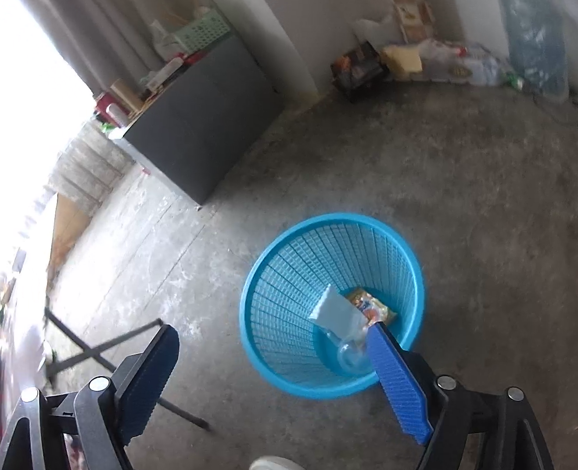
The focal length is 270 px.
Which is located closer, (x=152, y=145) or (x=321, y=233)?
(x=321, y=233)

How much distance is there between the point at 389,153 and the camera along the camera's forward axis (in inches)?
27.54

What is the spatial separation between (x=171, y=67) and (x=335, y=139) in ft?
2.146

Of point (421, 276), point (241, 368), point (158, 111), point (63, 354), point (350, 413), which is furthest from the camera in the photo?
point (63, 354)

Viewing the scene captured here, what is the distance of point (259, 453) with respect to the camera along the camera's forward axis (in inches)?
16.77

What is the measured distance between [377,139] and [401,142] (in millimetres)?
80

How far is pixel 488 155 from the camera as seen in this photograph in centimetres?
54.7

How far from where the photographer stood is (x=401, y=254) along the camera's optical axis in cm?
32.8

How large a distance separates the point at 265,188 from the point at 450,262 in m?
0.587

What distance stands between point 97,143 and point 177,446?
2.048 m

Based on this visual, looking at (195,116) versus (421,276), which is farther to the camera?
(195,116)

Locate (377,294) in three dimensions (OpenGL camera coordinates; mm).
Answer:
(171, -110, -489)

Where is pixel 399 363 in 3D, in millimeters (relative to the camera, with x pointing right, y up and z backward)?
(38, -43, -79)

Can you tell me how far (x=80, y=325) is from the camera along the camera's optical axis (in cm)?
101.3

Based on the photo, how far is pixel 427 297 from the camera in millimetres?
466

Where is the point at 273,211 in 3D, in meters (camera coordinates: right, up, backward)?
(-0.045, 0.068, -0.782)

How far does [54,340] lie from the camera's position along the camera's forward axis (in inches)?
42.91

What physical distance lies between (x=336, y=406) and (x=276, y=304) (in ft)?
0.777

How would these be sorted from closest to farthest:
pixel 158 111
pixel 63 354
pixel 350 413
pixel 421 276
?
pixel 421 276
pixel 350 413
pixel 158 111
pixel 63 354

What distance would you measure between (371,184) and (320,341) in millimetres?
414

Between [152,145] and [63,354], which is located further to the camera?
[63,354]

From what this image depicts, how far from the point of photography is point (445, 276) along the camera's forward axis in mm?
470

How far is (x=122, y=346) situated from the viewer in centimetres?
76.1
